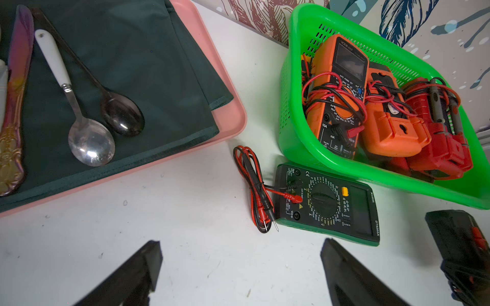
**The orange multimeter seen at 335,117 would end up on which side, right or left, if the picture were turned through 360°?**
Right

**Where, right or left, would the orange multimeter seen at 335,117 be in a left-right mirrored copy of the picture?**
Left

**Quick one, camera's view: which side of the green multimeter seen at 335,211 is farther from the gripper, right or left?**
Right

